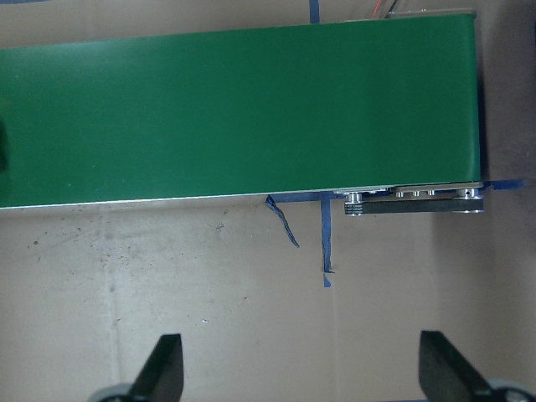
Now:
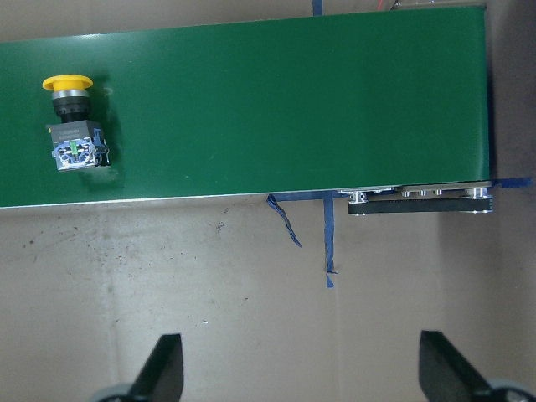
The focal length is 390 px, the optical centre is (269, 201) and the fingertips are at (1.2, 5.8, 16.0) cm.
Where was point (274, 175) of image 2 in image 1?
[273, 175]
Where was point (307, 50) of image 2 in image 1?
[305, 56]
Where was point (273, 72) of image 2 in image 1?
[272, 77]
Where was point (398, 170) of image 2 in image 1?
[392, 170]
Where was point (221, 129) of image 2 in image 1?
[221, 131]
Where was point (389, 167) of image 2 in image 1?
[385, 167]
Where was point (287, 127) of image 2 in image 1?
[286, 130]
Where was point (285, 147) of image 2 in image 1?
[284, 149]
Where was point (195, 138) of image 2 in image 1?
[196, 140]
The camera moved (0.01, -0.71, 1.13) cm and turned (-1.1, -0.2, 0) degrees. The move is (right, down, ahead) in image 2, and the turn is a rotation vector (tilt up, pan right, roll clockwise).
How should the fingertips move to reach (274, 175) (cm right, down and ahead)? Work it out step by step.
Match in image 1: (273, 175)
Lens distortion: small
With the camera's turn undone = (273, 175) rotated by (1.1, 0.2, 0) degrees = (274, 167)
Parallax in y = 167 − 175 = -8 px, too small to triangulate
Depth ≈ 34.5 cm
Right of the camera = (x − centre x) × depth / focal length = (274 − 269) × 34.5 / 390 = 0.4 cm
Down from the camera = (y − centre y) × depth / focal length = (175 − 201) × 34.5 / 390 = -2.3 cm
Offset = (right, down, depth) − fingertips = (0.4, -2.3, 34.5) − (1.2, 5.8, 16.0) = (-0.8, -8.1, 18.5) cm
If I closed now, would that point be between the fingertips? no
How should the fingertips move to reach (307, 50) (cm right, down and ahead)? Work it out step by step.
Match in image 1: (305, 56)
Lens distortion: small
With the camera's turn undone = (305, 56) rotated by (1.1, 0.2, 0) degrees = (307, 47)
Parallax in y = 47 − 50 = -3 px, too small to triangulate
Depth ≈ 33.8 cm
Right of the camera = (x − centre x) × depth / focal length = (307 − 269) × 33.8 / 390 = 3.3 cm
Down from the camera = (y − centre y) × depth / focal length = (50 − 201) × 33.8 / 390 = -13.1 cm
Offset = (right, down, depth) − fingertips = (3.3, -13.1, 33.8) − (1.2, 5.8, 16.0) = (2.1, -18.9, 17.8) cm
If I closed now, would that point be between the fingertips? no
